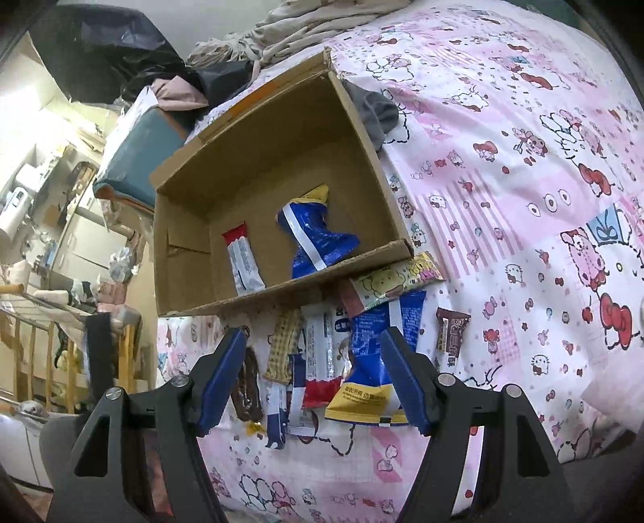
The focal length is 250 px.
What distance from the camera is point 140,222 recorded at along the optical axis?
0.80 m

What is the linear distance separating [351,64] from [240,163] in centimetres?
36.7

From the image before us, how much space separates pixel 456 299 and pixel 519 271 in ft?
0.22

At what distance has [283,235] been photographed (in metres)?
0.30

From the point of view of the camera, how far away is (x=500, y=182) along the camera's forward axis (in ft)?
0.60

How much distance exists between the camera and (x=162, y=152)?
0.65 metres

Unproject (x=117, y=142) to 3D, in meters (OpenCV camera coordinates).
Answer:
(-0.811, -0.523, 0.693)

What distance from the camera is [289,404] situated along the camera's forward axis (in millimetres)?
225

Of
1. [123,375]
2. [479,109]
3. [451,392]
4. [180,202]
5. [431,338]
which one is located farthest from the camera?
[123,375]

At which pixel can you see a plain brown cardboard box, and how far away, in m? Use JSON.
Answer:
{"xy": [362, 132], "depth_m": 0.171}

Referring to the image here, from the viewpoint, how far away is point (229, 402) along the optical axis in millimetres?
268

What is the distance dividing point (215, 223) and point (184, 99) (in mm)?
792

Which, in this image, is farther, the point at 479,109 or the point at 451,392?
the point at 479,109

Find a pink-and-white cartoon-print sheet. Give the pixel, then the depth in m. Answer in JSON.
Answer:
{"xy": [503, 168], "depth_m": 0.182}

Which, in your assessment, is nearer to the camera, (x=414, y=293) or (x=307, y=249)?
(x=414, y=293)

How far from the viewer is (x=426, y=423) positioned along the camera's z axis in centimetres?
5.8

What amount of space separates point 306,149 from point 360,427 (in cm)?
32.0

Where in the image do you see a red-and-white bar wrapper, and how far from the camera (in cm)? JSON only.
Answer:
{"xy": [243, 262], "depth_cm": 31.2}

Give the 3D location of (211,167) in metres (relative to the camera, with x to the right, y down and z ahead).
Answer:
(-0.130, -0.130, 0.285)

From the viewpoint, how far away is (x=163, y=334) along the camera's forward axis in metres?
0.41
